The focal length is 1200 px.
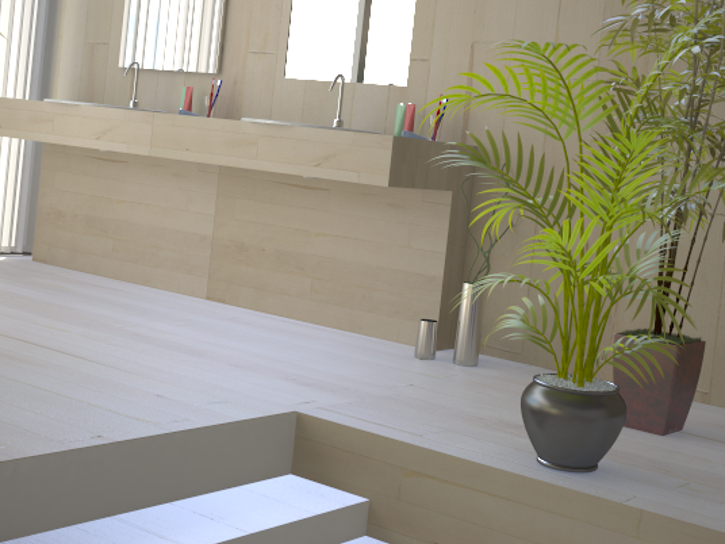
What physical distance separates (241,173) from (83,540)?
2625mm

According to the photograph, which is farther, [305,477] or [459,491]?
[305,477]

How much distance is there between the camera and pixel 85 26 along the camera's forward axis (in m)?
5.88

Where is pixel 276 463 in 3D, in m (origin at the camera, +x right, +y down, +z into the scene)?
(-0.23, 0.50, 3.23)

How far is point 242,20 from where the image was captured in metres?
5.23

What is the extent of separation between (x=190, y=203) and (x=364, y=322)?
108 cm

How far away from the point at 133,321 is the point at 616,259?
2.07 m

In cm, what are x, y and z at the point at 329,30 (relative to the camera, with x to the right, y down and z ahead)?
(-14, -100, 494)

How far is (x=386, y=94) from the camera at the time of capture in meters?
4.76

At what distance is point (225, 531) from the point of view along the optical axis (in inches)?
109

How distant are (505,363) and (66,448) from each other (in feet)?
6.67

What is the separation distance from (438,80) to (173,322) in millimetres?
1363

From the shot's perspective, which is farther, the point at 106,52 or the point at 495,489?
the point at 106,52

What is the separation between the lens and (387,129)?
4754 mm

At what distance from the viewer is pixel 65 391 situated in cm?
323

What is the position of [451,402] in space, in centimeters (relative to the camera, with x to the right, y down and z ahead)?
(26, 39, 358)

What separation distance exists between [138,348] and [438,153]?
49.5 inches

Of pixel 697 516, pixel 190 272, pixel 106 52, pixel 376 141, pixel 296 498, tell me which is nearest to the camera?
pixel 697 516

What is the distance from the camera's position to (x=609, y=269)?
3006 millimetres

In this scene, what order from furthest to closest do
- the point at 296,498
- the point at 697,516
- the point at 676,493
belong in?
the point at 296,498
the point at 676,493
the point at 697,516

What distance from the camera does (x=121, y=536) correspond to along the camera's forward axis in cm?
268

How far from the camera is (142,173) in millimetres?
5440

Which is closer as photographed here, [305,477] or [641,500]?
[641,500]
